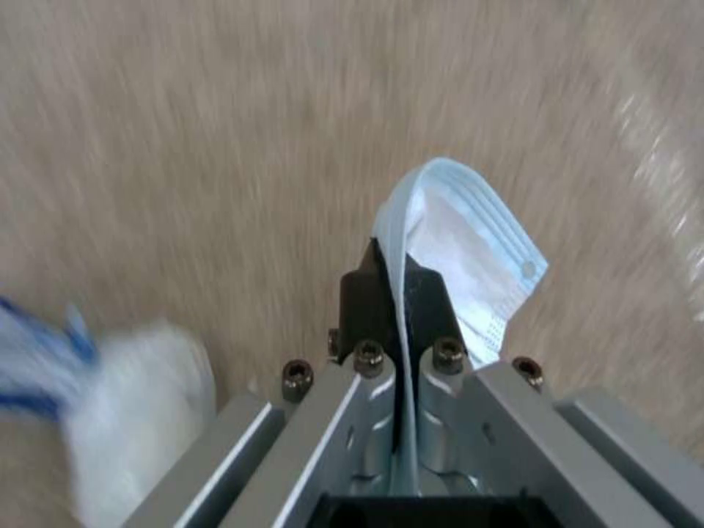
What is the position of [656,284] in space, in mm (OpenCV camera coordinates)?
(200, 11, 235)

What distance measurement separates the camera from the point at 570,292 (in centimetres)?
23.3

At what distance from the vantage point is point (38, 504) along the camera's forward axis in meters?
0.17

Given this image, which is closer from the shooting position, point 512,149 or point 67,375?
point 67,375

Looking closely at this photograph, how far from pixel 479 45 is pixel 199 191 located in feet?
0.74

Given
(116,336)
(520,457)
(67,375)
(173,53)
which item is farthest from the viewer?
(173,53)

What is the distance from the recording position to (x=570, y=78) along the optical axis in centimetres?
28.1

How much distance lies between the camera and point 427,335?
10.2 centimetres

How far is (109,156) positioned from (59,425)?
113mm

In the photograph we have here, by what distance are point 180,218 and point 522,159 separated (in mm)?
233

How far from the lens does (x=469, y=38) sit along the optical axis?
284 millimetres

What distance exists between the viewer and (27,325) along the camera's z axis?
15.5cm

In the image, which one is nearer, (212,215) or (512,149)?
(212,215)

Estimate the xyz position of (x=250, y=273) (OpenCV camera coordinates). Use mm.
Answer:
(-61, 5, 213)

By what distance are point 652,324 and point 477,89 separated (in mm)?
167

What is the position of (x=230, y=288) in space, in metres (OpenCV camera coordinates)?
(-0.071, 0.012, 0.209)

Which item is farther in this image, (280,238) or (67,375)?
(280,238)

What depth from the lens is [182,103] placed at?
22.8 centimetres

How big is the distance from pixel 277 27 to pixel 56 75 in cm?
13.9

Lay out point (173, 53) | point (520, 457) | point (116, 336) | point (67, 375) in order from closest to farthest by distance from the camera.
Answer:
1. point (520, 457)
2. point (67, 375)
3. point (116, 336)
4. point (173, 53)

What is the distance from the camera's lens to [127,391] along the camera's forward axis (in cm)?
14.8

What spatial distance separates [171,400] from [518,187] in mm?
235

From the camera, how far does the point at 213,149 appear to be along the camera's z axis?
22.5cm
